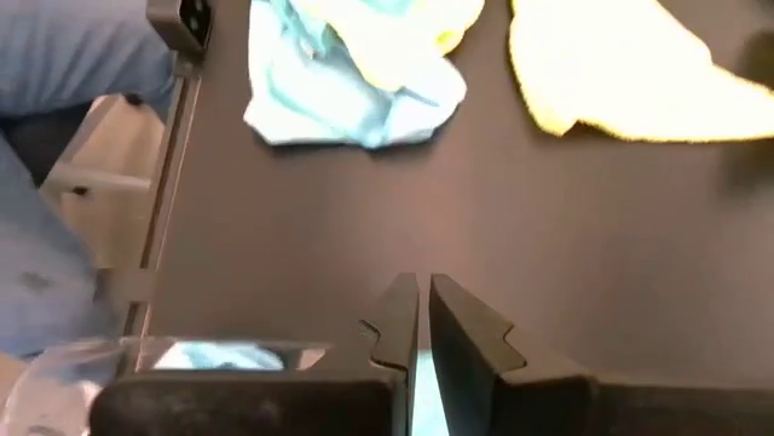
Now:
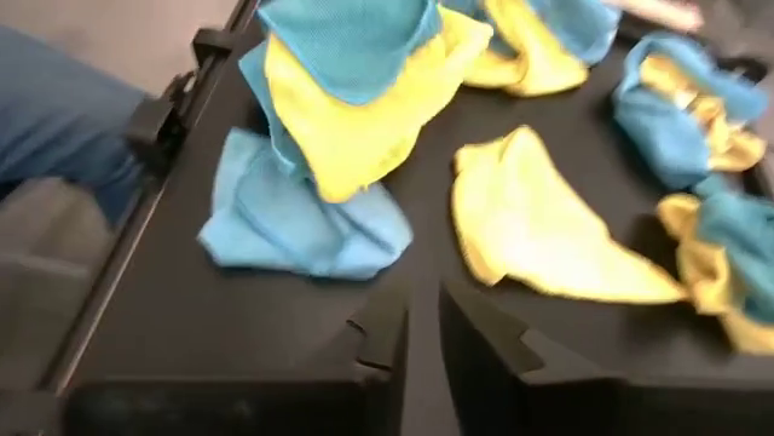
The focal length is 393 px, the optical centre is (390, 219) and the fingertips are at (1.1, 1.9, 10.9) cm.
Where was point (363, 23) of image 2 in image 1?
out of view
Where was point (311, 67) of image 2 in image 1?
out of view
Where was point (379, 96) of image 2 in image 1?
out of view
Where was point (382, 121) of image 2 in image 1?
out of view
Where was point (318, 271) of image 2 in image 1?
[370, 143]
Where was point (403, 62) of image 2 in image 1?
out of view
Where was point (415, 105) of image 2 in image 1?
out of view
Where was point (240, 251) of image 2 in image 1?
[287, 129]
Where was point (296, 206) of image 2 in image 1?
[335, 76]
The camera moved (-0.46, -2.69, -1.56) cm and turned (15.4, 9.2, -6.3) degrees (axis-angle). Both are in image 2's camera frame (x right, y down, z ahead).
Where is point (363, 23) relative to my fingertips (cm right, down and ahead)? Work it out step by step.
Match in image 1: out of view, so can't triangulate
Estimated depth ≈ 28.5 cm
Right of the camera = (x - centre x) * depth / focal length = (363 - 390) * 28.5 / 393 = -2.0 cm
Down from the camera = (y - centre y) * depth / focal length = (23 - 219) * 28.5 / 393 = -14.2 cm
Offset = (right, down, depth) - fingertips = (-2.0, -14.2, 28.5) - (1.1, 1.9, 10.9) = (-3.1, -16.1, 17.6) cm
Is that point where the fingertips would close? no
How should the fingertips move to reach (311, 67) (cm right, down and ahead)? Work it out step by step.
Match in image 1: out of view, so can't triangulate
Estimated depth ≈ 28.9 cm
Right of the camera = (x - centre x) * depth / focal length = (311 - 390) * 28.9 / 393 = -5.8 cm
Down from the camera = (y - centre y) * depth / focal length = (67 - 219) * 28.9 / 393 = -11.2 cm
Offset = (right, down, depth) - fingertips = (-5.8, -11.2, 28.9) - (1.1, 1.9, 10.9) = (-6.9, -13.1, 18.0) cm
Is that point where the fingertips would close? no
